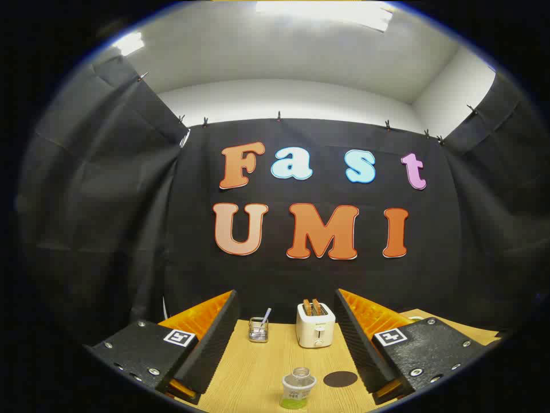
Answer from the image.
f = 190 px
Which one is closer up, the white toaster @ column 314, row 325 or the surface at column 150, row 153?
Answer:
the white toaster @ column 314, row 325
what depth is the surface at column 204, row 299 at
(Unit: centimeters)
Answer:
approximately 77.0cm
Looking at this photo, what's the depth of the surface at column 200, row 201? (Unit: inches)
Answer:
approximately 36.3in
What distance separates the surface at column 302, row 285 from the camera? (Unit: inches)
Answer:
approximately 29.3in
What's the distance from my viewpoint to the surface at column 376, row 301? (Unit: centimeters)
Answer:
approximately 67.6cm
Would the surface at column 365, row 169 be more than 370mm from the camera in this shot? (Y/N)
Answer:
Y
